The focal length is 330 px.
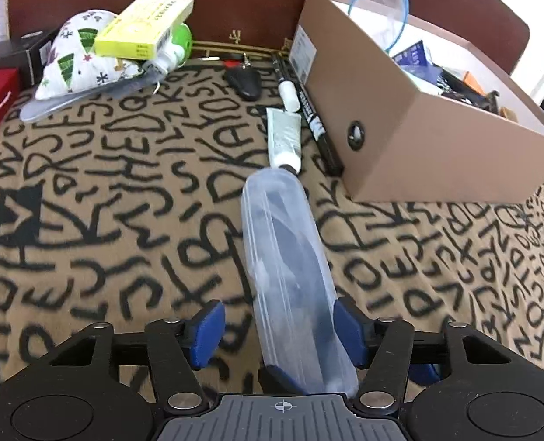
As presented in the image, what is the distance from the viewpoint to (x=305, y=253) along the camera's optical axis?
17.5cm

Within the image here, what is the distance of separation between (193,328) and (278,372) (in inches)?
2.13

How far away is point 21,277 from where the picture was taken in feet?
0.513

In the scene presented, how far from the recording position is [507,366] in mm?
60

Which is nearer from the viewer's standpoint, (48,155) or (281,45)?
(48,155)

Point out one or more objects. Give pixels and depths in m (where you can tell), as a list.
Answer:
- black marker (318, 127): 0.310 m
- black key fob (243, 82): 0.333 m
- clear plastic case (290, 262)
- patterned pouch (77, 53): 0.247 m
- white tube (283, 134): 0.287 m
- brown cardboard box (421, 114): 0.200 m

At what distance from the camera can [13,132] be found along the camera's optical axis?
0.736 ft

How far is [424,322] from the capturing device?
0.683 feet

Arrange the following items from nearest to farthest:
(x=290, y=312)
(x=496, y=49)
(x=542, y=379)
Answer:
(x=542, y=379)
(x=290, y=312)
(x=496, y=49)

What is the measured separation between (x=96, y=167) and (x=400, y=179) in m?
0.246

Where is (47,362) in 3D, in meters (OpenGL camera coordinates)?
(-0.062, -0.038, -0.068)

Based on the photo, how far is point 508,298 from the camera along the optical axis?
9.62 inches

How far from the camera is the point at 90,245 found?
0.184 metres

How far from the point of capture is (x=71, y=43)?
0.248m

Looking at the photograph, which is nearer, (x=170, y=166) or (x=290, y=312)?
(x=290, y=312)

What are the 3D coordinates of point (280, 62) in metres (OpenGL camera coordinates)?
(0.009, 0.202, -0.382)

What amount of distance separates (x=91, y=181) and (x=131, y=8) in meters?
0.210

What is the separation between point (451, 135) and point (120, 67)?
29.8cm
